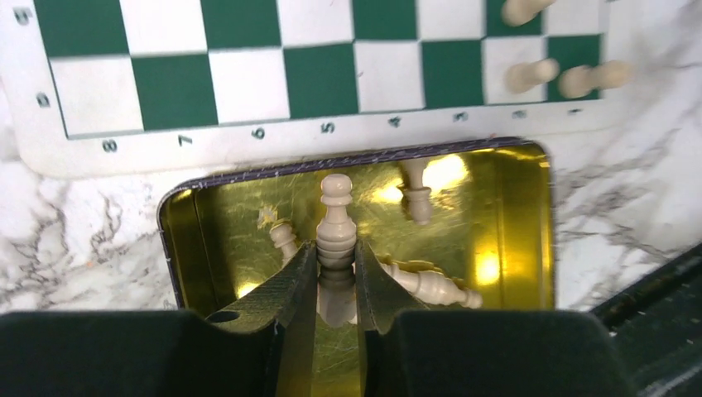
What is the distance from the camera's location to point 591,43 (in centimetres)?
20.6

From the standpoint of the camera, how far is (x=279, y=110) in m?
0.188

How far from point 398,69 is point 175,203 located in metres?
0.130

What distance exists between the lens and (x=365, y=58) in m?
0.190

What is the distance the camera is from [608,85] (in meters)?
0.182

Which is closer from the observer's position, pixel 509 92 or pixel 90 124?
pixel 90 124

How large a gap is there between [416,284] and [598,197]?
0.134 metres

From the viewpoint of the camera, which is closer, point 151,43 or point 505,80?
point 151,43

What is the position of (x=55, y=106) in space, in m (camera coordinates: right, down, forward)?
(-0.147, -0.047, 0.174)

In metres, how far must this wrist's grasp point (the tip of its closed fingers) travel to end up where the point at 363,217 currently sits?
0.056

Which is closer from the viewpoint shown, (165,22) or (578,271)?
(165,22)

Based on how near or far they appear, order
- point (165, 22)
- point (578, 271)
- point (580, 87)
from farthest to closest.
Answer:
point (578, 271)
point (580, 87)
point (165, 22)

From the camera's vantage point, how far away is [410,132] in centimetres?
20.0

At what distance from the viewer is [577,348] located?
0.032 m

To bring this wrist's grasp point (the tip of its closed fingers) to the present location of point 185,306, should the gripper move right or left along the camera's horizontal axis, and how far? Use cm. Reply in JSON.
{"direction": "left", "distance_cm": 6.5}

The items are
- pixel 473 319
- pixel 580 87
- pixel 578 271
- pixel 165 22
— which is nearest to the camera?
pixel 473 319

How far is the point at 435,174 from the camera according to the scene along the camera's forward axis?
20.4 cm

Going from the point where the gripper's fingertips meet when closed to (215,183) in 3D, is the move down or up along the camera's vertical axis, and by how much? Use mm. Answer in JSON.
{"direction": "up", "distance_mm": 27}

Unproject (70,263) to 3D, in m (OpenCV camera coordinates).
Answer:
(-0.151, 0.032, 0.189)

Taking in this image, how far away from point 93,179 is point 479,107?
21.1cm

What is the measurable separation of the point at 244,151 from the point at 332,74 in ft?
0.202

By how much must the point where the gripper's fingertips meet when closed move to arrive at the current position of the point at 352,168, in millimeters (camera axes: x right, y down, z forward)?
(6, -38, 49)

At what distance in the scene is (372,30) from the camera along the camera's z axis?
0.616ft

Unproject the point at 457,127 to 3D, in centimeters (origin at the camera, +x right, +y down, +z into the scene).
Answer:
(5.8, -4.3, 20.3)

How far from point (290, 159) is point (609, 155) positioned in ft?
0.644

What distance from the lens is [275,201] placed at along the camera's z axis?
0.195 metres

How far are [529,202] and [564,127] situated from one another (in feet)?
0.233
